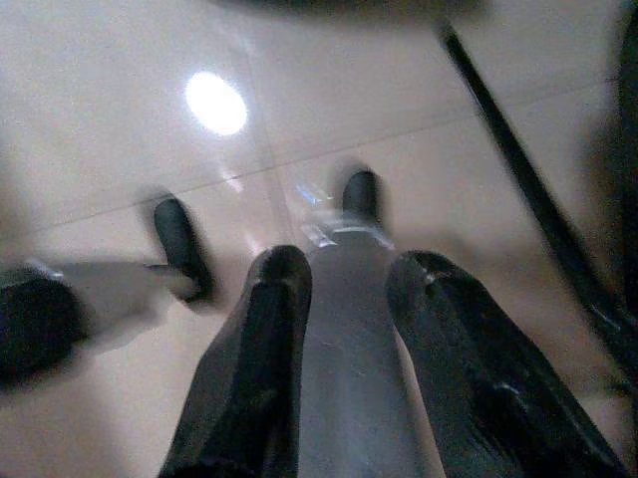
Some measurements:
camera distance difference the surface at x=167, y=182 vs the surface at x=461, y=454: 0.569 metres
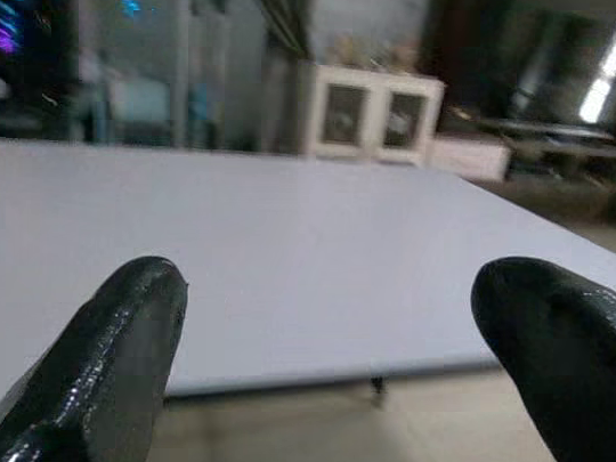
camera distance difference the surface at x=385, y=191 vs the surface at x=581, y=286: 0.817 metres
